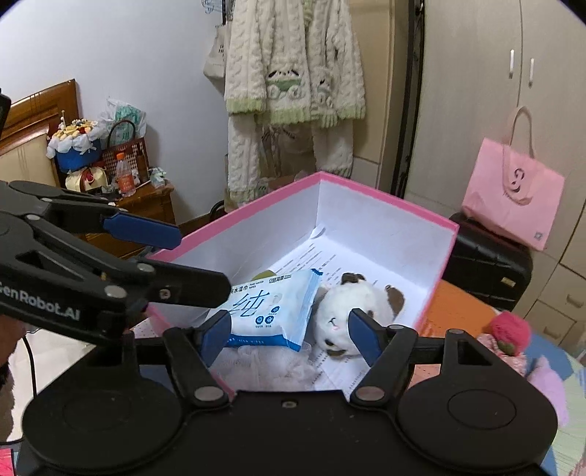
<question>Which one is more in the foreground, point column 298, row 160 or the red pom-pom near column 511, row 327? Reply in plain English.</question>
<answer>The red pom-pom near column 511, row 327 sits closer.</answer>
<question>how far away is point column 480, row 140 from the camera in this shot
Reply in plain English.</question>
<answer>Around 0.687 metres.</answer>
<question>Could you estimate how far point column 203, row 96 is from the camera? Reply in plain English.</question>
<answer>Around 1.204 metres.</answer>
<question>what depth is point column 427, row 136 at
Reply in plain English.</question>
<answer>Estimated at 0.819 metres.</answer>
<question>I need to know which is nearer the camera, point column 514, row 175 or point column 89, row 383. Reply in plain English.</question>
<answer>It's point column 89, row 383.</answer>
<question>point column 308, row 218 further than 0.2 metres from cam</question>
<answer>Yes.</answer>
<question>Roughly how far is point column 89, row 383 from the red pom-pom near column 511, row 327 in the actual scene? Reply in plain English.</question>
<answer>Straight line: 0.349 metres.</answer>
